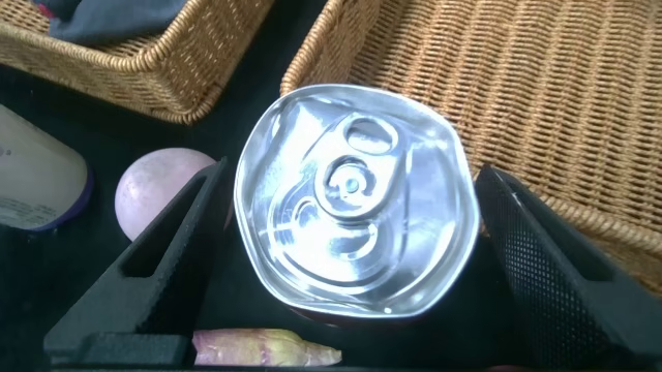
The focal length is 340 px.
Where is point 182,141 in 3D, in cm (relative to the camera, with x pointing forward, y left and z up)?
(25.4, 11.1, 3.7)

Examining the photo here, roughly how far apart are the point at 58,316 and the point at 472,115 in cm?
30.6

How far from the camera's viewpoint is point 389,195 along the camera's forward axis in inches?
3.38

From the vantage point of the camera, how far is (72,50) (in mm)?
206

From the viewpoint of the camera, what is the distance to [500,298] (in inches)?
7.54

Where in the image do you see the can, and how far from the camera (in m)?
(356, 196), 0.086 m

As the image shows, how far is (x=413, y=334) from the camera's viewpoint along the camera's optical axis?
0.191 m

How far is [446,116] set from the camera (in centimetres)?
23.1

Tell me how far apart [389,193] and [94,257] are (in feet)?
0.761

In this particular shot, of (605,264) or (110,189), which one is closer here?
(605,264)

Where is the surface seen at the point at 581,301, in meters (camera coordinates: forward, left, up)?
(0.072, -0.055, -0.024)

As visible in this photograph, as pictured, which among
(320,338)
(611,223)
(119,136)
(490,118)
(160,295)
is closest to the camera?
(160,295)

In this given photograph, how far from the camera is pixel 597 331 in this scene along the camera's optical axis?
68 millimetres

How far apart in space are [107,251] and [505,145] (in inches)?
10.96

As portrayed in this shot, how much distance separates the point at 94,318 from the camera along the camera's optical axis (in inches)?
2.67

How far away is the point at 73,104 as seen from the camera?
28.1cm

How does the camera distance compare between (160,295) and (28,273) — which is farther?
(28,273)

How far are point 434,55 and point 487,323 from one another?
0.613ft
